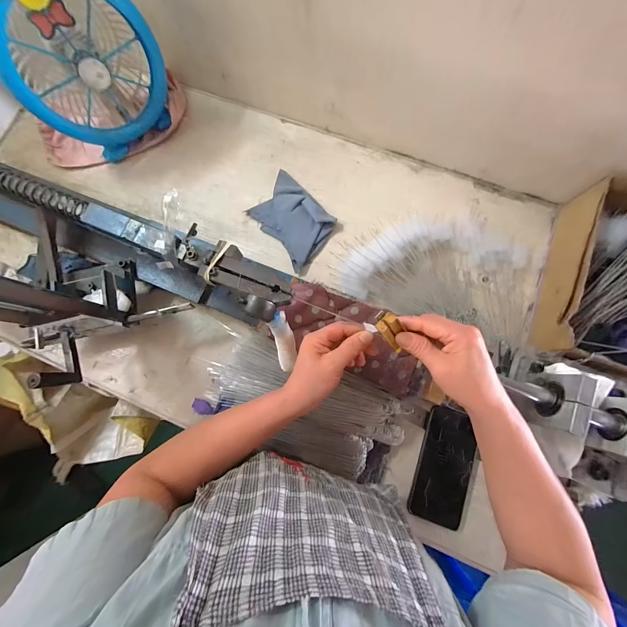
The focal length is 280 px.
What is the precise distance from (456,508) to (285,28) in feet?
2.484

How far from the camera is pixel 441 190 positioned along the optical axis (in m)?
0.518

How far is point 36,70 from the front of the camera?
49.5 cm

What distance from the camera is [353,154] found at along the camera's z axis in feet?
1.783

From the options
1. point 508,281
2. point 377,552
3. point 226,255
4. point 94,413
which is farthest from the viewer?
point 94,413

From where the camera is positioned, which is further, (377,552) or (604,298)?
(604,298)

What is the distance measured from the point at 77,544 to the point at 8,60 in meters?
0.606

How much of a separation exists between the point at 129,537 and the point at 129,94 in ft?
2.400

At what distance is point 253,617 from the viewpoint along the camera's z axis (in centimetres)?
17.4

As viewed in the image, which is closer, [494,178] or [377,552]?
[377,552]

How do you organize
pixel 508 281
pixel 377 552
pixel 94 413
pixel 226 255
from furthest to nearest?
pixel 94 413 → pixel 508 281 → pixel 226 255 → pixel 377 552

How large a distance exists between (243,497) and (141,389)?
1.070ft

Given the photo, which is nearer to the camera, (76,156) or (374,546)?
(374,546)

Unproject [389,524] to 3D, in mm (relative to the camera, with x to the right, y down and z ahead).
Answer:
(75, 208, 274)

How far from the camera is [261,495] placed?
10.06 inches

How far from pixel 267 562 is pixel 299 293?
1.000ft

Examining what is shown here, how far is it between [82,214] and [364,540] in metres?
0.492

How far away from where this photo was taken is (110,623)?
156 mm

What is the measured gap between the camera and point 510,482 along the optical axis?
27.1 centimetres

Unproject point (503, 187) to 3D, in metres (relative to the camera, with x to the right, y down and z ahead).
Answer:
(0.356, -0.236, 0.521)

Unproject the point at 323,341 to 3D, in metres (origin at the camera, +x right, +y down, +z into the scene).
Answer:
(0.011, 0.032, 0.320)

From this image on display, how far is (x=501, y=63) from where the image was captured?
0.355 metres

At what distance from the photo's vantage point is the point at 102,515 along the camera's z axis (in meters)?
0.241
